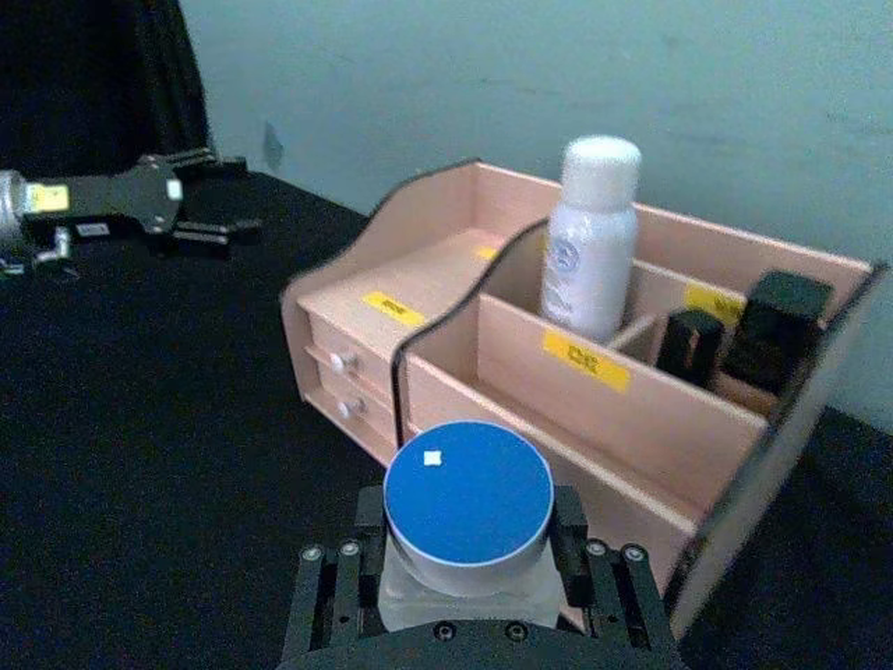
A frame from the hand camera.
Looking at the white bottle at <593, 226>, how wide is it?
Approx. 4.2cm.

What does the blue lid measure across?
Approx. 4.4cm.

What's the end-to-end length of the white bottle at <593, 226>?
Approx. 9.7cm.

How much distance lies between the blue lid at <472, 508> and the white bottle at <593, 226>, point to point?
Approx. 16.6cm.

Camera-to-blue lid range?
Approx. 14.4cm.

